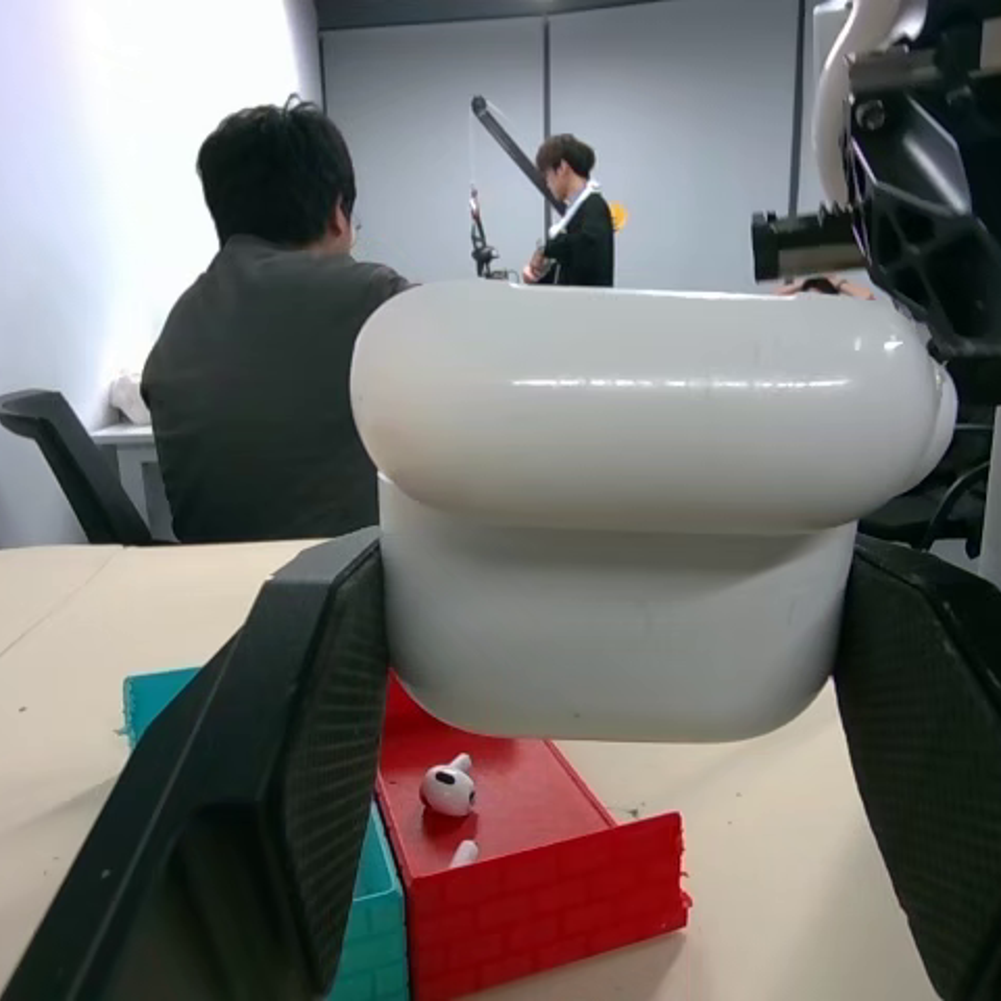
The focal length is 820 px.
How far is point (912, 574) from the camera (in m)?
0.081
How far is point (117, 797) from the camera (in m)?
0.061
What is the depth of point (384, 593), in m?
0.090
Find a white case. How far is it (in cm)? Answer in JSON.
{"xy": [649, 522], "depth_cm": 7.8}
